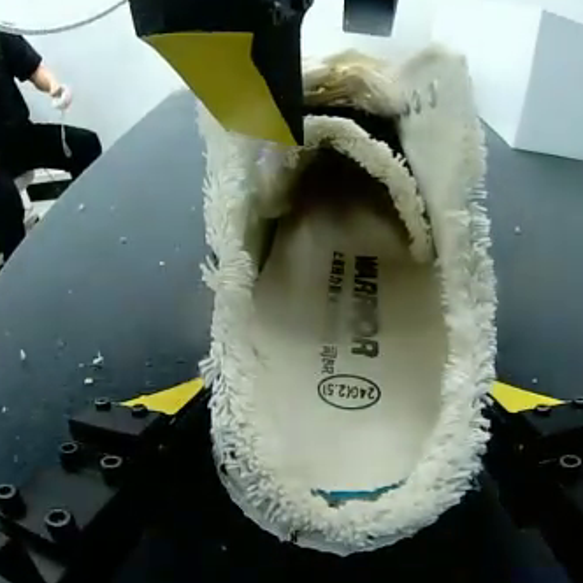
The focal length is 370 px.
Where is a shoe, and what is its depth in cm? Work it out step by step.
Location: (348, 371)
Edges: (215, 304), (495, 300)
Size in the image = √((495 − 215)² + (304 − 300)²) = 280 px
True size ≈ 7.1 cm
Distance = focal length × true size / size in the image = 370 × 7.1 / 280 = 9.4 cm
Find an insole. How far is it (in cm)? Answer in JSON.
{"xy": [348, 332], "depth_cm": 11.3}
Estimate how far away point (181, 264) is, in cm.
16.8
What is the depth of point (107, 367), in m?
0.118
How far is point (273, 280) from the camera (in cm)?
12.5
